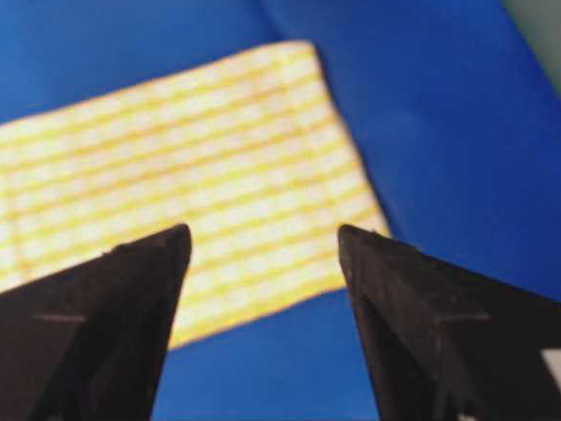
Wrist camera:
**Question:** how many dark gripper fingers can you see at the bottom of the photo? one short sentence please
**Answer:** there are two dark gripper fingers.

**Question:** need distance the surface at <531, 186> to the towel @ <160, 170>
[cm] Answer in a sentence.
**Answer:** Measured point to point, the surface at <531, 186> and the towel @ <160, 170> are 18.9 cm apart.

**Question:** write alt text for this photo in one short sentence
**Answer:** a yellow and white striped cloth lies on a blue surface in front of two dark gripper fingers.

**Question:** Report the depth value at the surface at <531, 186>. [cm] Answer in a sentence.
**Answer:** The camera's distance to the surface at <531, 186> comes out to 32.5 cm.

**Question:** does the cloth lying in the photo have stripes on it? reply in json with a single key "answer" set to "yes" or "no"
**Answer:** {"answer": "yes"}

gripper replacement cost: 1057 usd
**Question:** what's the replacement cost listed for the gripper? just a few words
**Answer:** 1057 usd

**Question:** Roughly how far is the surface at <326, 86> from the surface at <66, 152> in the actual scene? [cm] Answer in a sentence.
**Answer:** The real-world distance between the surface at <326, 86> and the surface at <66, 152> is approximately 13.9 cm.

